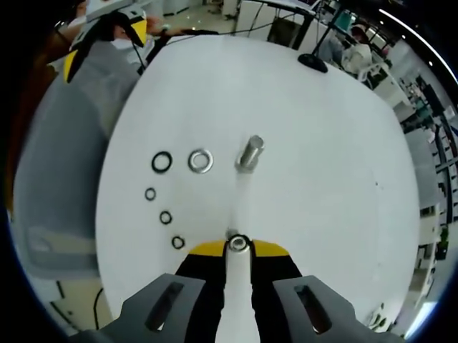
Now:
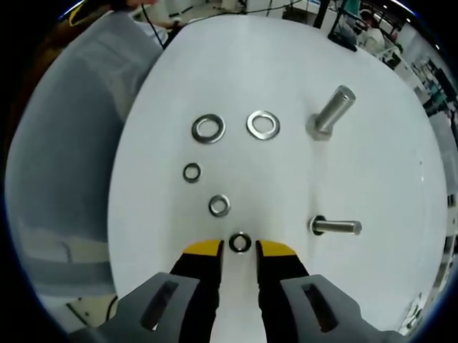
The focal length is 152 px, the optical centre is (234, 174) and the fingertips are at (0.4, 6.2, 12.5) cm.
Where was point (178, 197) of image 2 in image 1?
[142, 210]
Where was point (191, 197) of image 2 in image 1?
[150, 211]
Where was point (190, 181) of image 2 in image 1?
[149, 200]
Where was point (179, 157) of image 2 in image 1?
[143, 181]
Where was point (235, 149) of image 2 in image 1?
[180, 178]
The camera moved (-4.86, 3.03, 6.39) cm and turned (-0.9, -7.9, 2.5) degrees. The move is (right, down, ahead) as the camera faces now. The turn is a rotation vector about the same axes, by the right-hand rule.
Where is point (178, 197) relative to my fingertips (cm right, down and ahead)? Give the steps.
Same point in image 1: (142, 210)
Lens distortion: too large to triangulate
Depth ≈ 13.3 cm
Right of the camera ≈ -5.1 cm
Down from the camera ≈ 2.1 cm
From the fingertips = (right, down, depth) − fingertips = (-5.1, 2.1, 13.3) − (0.4, 6.2, 12.5) = (-5.5, -4.1, 0.8) cm
Is that point where the fingertips would close? no
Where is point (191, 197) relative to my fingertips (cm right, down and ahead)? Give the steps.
Same point in image 1: (150, 211)
Lens distortion: too large to triangulate
Depth ≈ 13.3 cm
Right of the camera ≈ -3.9 cm
Down from the camera ≈ 2.1 cm
From the fingertips = (right, down, depth) − fingertips = (-3.9, 2.1, 13.3) − (0.4, 6.2, 12.5) = (-4.3, -4.1, 0.8) cm
Is that point where the fingertips would close? no
